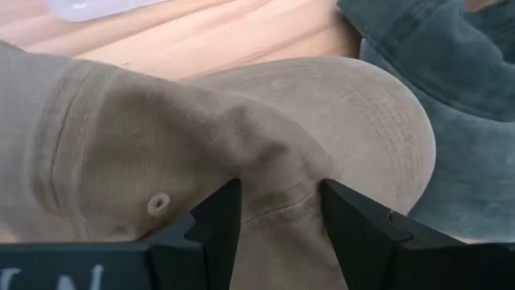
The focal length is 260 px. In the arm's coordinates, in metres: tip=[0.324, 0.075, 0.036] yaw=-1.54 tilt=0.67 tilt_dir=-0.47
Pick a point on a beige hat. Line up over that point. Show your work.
Beige hat: at (125, 142)
Spot straight below the gripper: (283, 193)
Gap right in the picture ≈ -0.062 m
Gap up in the picture ≈ 0.018 m
Picture right, in the arm's axes = (cos(yaw), sin(yaw)) = (cos(-1.54), sin(-1.54)) = (0.031, -1.000)
Picture up, in the arm's axes = (-sin(yaw), cos(yaw)) = (1.000, 0.031)
Move = gap right × picture right + gap up × picture up = -0.062 × (0.031, -1.000) + 0.018 × (1.000, 0.031) = (0.016, 0.063) m
Target = tip + move = (0.324, 0.075) + (0.016, 0.063) = (0.340, 0.138) m
Distance to move = √(0.016² + 0.063²) = 0.065 m
Lined up before the move (within 0.02 m)? 0.065 ≥ 0.02, so no
